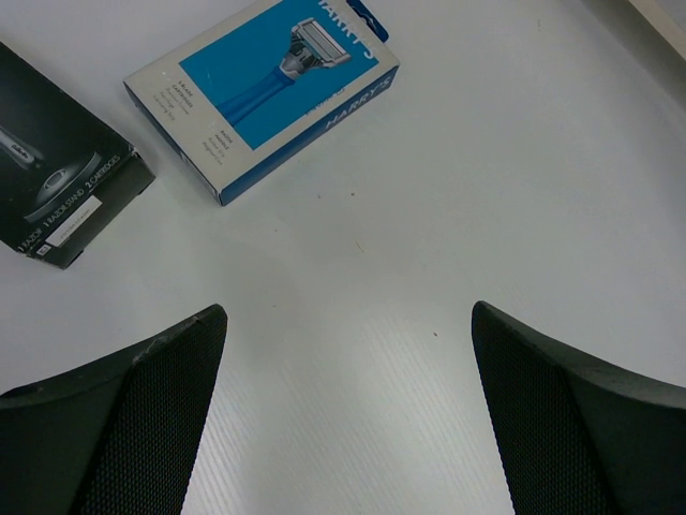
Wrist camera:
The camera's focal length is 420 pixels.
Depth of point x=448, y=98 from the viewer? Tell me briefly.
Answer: Somewhere near 39.8 centimetres.
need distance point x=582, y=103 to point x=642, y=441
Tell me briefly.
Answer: It comes to 45.7 centimetres.
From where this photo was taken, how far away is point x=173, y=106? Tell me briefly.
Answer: Roughly 30.9 centimetres from the viewpoint.
